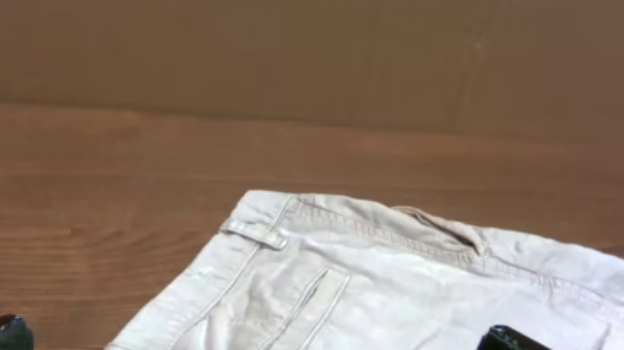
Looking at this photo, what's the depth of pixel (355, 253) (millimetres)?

360 mm from the camera.

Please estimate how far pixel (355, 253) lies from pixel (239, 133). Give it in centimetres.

approx 27.1 cm

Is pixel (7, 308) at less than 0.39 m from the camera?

yep

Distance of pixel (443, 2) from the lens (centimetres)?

It's about 59.7 cm away.

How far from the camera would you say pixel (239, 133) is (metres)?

Pixel (239, 133) sits about 0.575 m away.

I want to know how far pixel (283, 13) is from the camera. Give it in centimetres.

56.5 cm, roughly.

